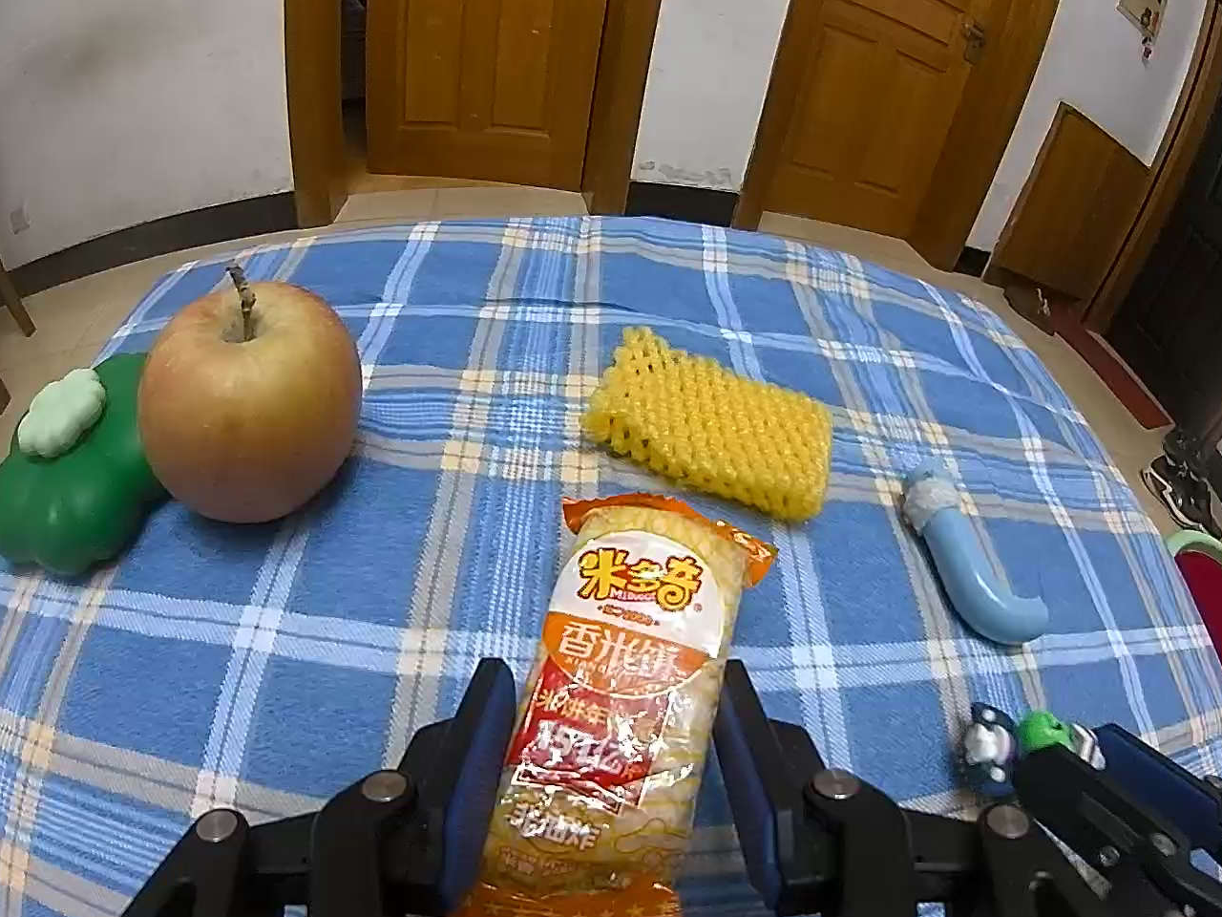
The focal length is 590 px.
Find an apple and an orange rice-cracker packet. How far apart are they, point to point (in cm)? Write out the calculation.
Apple: pixel (251, 376), depth ~ 11.9 cm
Orange rice-cracker packet: pixel (590, 825), depth ~ 9.2 cm
Offset in the image plane ~ 12.1 cm
Depth offset = 11.9 - 9.2 = 2.7 cm
Total distance = sqrt(offset in the image plane**2 + depth offset**2) = sqrt(12.1**2 + 2.7**2) = 12.4 cm
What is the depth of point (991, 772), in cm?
11.9
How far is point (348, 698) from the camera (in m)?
0.127
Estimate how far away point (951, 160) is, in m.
1.642
